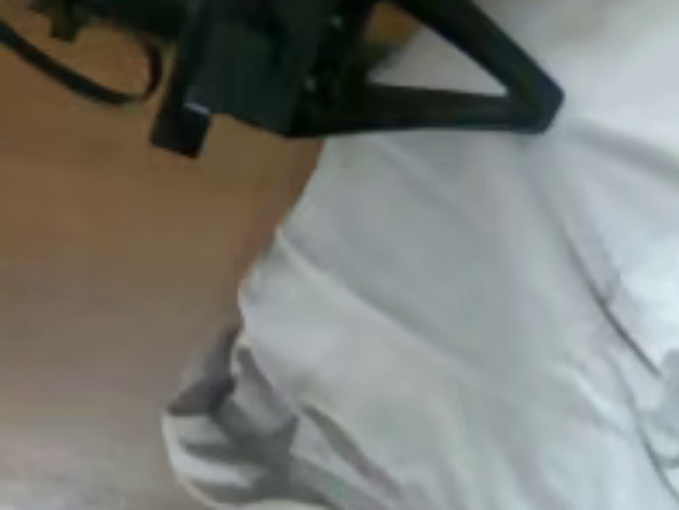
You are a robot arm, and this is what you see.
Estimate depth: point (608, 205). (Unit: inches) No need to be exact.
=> 12 in.
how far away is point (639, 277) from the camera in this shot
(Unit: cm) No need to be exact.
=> 31 cm.
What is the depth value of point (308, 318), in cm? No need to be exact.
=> 36 cm.
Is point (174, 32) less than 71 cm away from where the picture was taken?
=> Yes.
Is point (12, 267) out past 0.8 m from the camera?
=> No.
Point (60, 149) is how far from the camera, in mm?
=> 503 mm.
